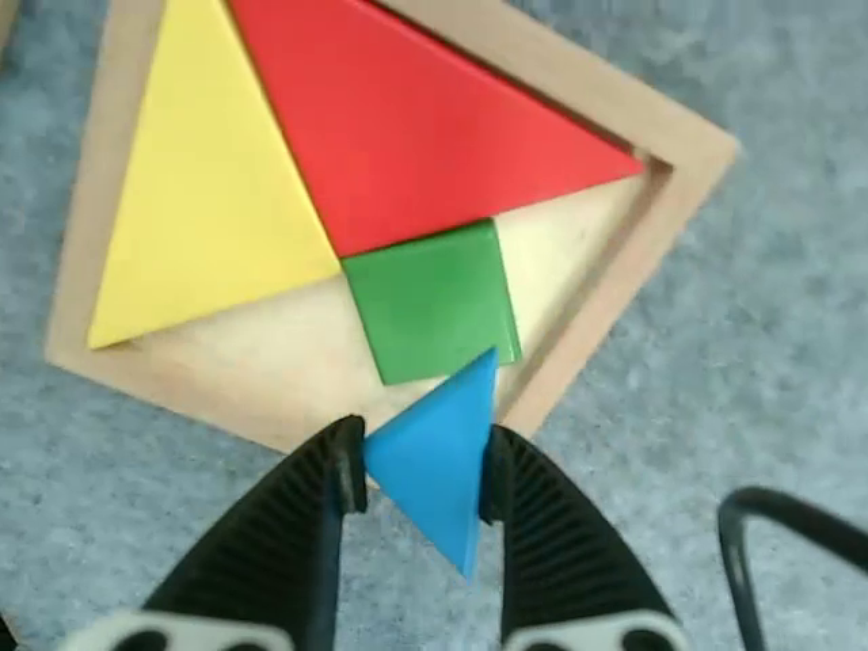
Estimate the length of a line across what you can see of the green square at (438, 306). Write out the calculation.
True size ≈ 3.5 cm
Endpoints: (364, 327), (508, 288)
Size in the image = √((508 - 364)² + (327 - 288)²) = 149 px
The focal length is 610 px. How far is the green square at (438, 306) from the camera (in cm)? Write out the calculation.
Depth = focal length × true size / size in the image = 610 × 3.5 / 149 = 14.3 cm
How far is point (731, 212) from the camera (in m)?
0.14
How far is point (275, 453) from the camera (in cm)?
17.6
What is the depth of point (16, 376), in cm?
16.5
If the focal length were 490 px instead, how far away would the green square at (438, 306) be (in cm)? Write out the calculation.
Depth = focal length × true size / size in the image = 490 × 3.5 / 149 = 11.5 cm
